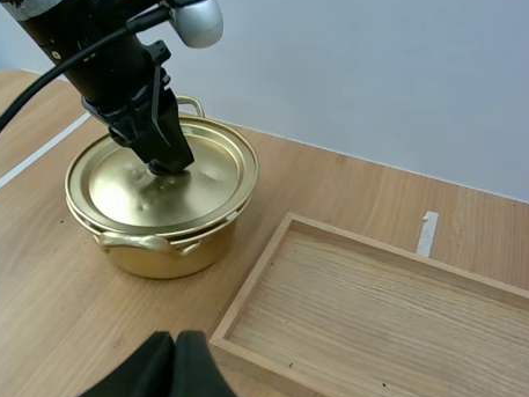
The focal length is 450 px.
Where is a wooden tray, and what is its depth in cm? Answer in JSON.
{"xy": [462, 367], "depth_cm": 33.6}
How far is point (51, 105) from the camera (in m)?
0.624
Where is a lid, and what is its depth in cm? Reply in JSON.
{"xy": [112, 190], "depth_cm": 38.4}
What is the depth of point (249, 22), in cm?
48.2
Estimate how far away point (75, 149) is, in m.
0.551
